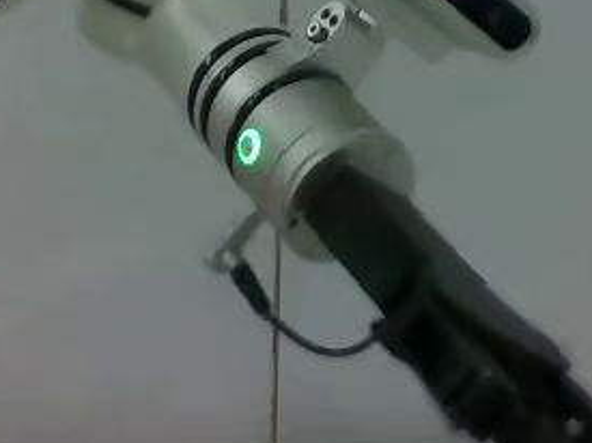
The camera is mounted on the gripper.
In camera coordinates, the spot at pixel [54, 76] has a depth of 81.3 centimetres.
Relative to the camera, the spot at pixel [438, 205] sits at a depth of 86.7 centimetres.
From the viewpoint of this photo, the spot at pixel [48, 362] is 85.0 centimetres away.
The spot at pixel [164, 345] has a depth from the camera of 85.8 centimetres.
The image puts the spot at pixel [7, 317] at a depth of 84.0 centimetres.
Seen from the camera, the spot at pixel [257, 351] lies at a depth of 86.7 centimetres.
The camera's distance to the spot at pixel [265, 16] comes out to 82.0 centimetres.
